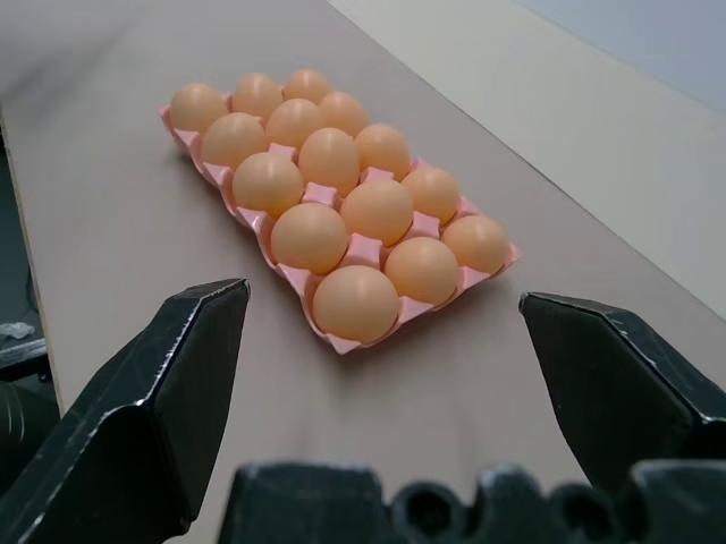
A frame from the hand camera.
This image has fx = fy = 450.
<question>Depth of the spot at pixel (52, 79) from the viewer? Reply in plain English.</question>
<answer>0.37 m from the camera.</answer>
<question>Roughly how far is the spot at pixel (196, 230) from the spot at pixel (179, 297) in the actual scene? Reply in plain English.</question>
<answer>Roughly 0.23 m.</answer>
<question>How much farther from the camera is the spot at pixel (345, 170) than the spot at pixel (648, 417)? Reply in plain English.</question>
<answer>by 0.21 m</answer>
